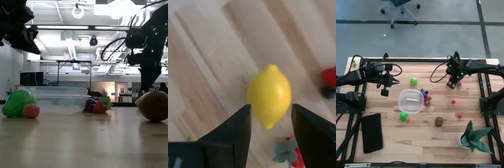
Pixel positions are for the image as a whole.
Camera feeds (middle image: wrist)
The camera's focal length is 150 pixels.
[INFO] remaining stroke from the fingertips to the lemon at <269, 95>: 2.5 cm
